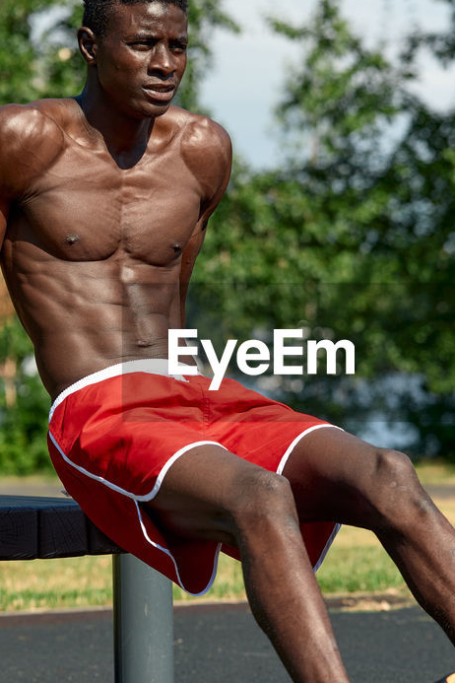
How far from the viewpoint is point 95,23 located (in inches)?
152

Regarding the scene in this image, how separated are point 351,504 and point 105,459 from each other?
0.58 m

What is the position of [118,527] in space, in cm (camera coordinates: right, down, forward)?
(-25, 44, 356)

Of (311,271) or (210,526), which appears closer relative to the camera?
(210,526)

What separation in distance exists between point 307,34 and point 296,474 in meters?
18.4

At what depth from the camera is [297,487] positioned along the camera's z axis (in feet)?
11.2

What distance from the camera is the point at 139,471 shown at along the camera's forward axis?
3356 millimetres

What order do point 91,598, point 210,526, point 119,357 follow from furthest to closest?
point 91,598
point 119,357
point 210,526

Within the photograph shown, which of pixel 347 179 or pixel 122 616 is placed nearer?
pixel 122 616

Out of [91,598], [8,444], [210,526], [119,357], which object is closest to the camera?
[210,526]

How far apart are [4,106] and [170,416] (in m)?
0.93

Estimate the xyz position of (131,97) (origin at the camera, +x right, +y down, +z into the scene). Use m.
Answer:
(-0.24, -0.61, 3.82)

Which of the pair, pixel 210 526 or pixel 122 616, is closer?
pixel 210 526

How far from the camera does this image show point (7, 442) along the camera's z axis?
18.2 m

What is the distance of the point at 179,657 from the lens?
229 inches

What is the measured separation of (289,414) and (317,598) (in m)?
0.69

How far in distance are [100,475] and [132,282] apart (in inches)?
24.6

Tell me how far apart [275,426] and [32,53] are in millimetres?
14010

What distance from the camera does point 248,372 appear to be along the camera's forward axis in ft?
13.8

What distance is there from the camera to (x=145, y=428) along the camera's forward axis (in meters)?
3.43

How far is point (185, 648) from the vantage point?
19.9 feet

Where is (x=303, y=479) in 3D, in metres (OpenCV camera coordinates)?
(0.17, 0.31, 3.37)

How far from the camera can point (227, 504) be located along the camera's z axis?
3.12 metres
